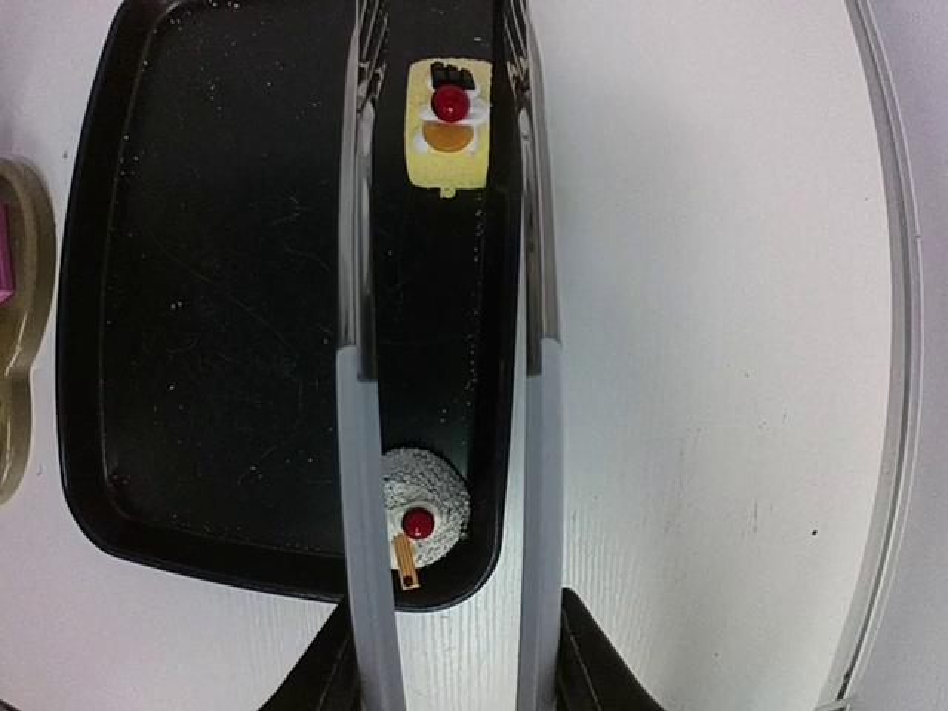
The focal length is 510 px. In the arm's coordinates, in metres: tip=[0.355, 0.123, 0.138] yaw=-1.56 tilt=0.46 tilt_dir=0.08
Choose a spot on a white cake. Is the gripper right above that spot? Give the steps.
White cake: at (422, 511)
Going straight down, the gripper lands at: (471, 467)
Gap right in the picture ≈ -0.019 m
Gap up in the picture ≈ -0.011 m
Picture right, in the arm's axes = (cos(yaw), sin(yaw)) = (cos(-1.56), sin(-1.56)) = (0.011, -1.000)
Picture up, in the arm's axes = (-sin(yaw), cos(yaw)) = (1.000, 0.011)
Move = gap right × picture right + gap up × picture up = -0.019 × (0.011, -1.000) + (-0.011) × (1.000, 0.011) = (-0.011, 0.019) m
Target = tip + move = (0.355, 0.123) + (-0.011, 0.019) = (0.344, 0.142) m
Length of the move = √((-0.011)² + 0.019²) = 0.022 m
Lined up (within 0.02 m)? 0.022 ≥ 0.02, so no
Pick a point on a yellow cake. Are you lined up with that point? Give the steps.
Yellow cake: at (448, 126)
Going straight down, the gripper lands at: (471, 467)
Gap right in the picture ≈ -0.005 m
Gap up in the picture ≈ 0.137 m
Picture right, in the arm's axes = (cos(yaw), sin(yaw)) = (cos(-1.56), sin(-1.56)) = (0.011, -1.000)
Picture up, in the arm's axes = (-sin(yaw), cos(yaw)) = (1.000, 0.011)
Move = gap right × picture right + gap up × picture up = -0.005 × (0.011, -1.000) + 0.137 × (1.000, 0.011) = (0.137, 0.007) m
Target = tip + move = (0.355, 0.123) + (0.137, 0.007) = (0.492, 0.130) m
Length of the move = √(0.137² + 0.007²) = 0.137 m
Lined up (within 0.02 m)? 0.137 ≥ 0.02, so no
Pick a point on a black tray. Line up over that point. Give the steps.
Black tray: at (222, 296)
Going straight down, the gripper lands at: (471, 467)
Gap right in the picture ≈ -0.122 m
Gap up in the picture ≈ 0.083 m
Picture right, in the arm's axes = (cos(yaw), sin(yaw)) = (cos(-1.56), sin(-1.56)) = (0.011, -1.000)
Picture up, in the arm's axes = (-sin(yaw), cos(yaw)) = (1.000, 0.011)
Move = gap right × picture right + gap up × picture up = -0.122 × (0.011, -1.000) + 0.083 × (1.000, 0.011) = (0.082, 0.123) m
Target = tip + move = (0.355, 0.123) + (0.082, 0.123) = (0.437, 0.246) m
Length of the move = √(0.082² + 0.123²) = 0.148 m
Already lined up (within 0.02 m)? 0.148 ≥ 0.02, so no
